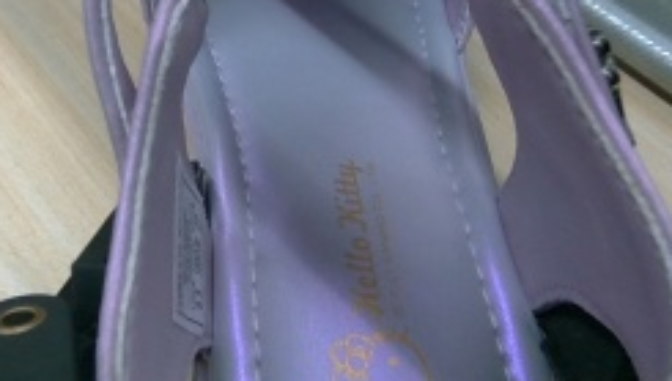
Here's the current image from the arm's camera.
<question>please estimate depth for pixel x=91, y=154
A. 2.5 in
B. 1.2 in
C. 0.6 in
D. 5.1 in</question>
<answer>D. 5.1 in</answer>
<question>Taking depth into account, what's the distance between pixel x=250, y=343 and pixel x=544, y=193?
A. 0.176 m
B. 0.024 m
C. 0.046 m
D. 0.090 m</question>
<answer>C. 0.046 m</answer>
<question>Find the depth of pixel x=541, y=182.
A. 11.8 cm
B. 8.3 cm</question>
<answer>B. 8.3 cm</answer>
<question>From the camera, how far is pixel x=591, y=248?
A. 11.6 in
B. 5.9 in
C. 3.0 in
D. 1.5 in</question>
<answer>C. 3.0 in</answer>
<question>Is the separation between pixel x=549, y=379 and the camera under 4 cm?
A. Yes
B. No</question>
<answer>B. No</answer>
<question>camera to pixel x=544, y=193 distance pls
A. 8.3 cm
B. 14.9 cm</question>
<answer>A. 8.3 cm</answer>
